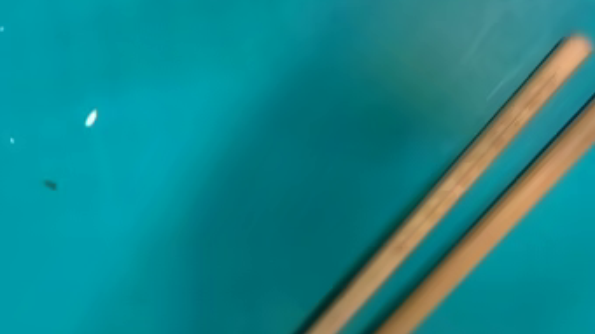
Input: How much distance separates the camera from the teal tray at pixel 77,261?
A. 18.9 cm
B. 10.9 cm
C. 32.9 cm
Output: A
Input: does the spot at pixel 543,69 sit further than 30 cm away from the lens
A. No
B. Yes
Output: A
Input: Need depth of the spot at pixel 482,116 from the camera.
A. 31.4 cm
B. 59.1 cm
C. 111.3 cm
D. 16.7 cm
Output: D
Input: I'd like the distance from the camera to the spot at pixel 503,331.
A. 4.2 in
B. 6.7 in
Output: B
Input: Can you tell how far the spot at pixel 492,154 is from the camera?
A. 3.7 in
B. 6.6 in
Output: B
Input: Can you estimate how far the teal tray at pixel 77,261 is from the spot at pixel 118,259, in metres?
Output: 0.016 m.
